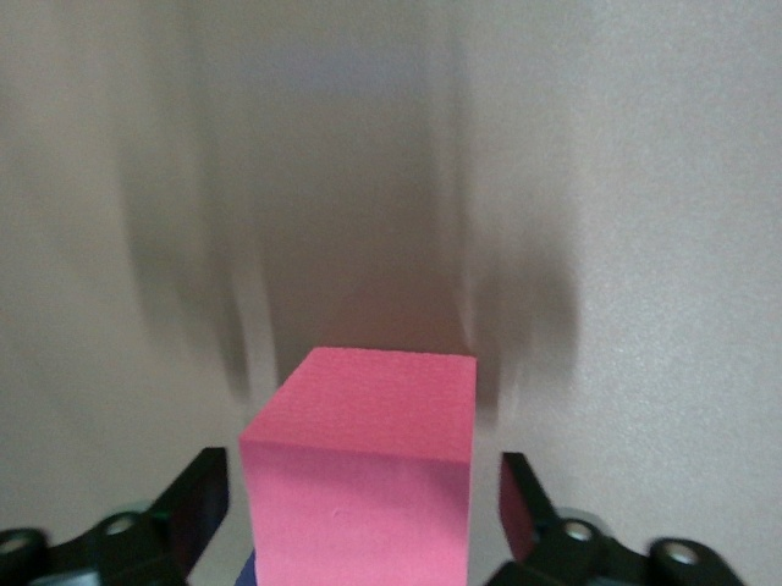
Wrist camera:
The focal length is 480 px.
[request] Give me the range from the camera to the red block located at (358, 490). Give it in m.
[reply] 0.117
